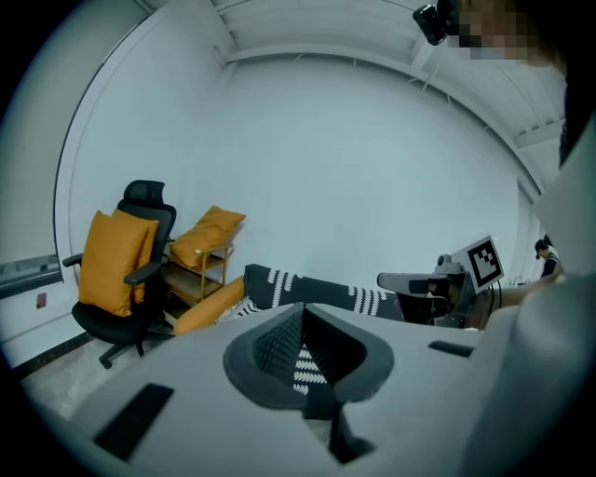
need distance pixel <342, 266> to pixel <358, 250>
Give it in meters.
0.169 meters
Is pixel <204, 324> less than 0.3 meters out from the lens?
nope
distance from camera to pixel <272, 129> (meters)?
0.960 meters
Could you estimate how far pixel <358, 250> is from the camera (meters)?
0.949 meters
Can you tell how far pixel <264, 272> is from the camera (meters)?
0.991 meters
